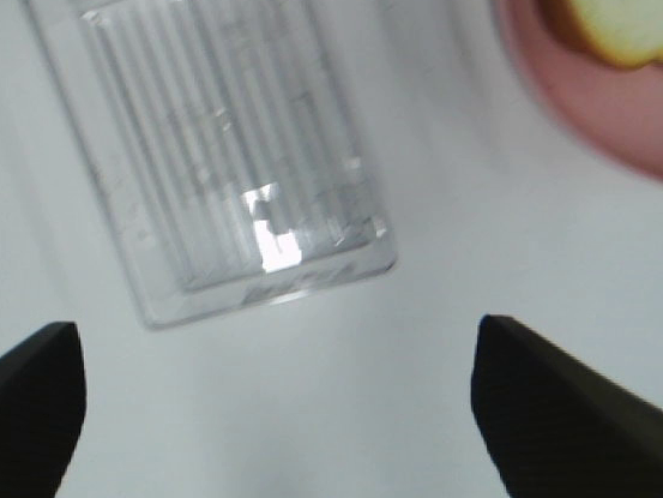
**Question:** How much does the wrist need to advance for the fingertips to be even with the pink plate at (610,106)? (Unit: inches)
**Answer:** 8.1

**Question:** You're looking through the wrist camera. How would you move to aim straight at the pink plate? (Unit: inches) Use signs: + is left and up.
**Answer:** (-7.0, 0.4)

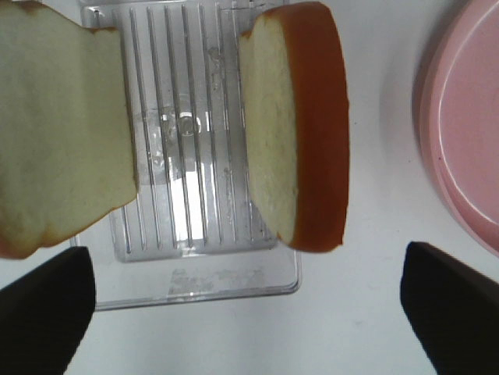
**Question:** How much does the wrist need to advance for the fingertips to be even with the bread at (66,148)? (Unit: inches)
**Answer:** 2.8

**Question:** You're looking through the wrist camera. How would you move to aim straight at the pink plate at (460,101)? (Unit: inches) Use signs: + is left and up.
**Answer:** (-5.7, 0.9)

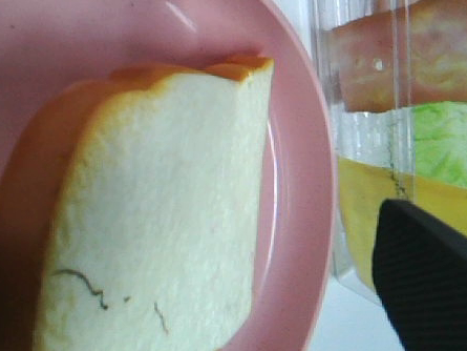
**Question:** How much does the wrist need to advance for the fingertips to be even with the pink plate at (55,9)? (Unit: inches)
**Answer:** 2.3

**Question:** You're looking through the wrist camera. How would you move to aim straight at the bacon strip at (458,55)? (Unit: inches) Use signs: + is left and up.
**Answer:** (-4.3, 0.6)

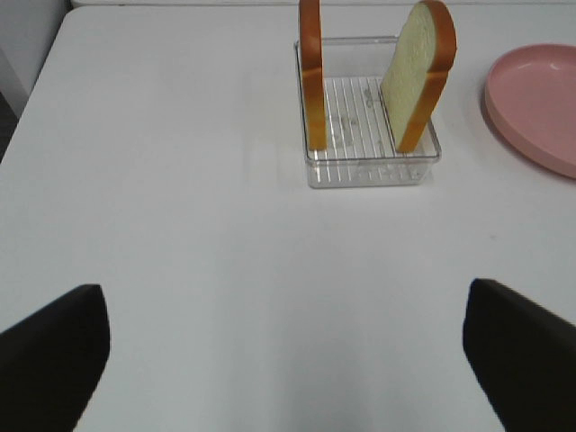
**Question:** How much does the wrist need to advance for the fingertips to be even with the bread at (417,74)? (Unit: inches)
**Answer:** 13.8

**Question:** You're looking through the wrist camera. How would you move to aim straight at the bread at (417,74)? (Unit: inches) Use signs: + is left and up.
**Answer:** (-5.3, 1.1)

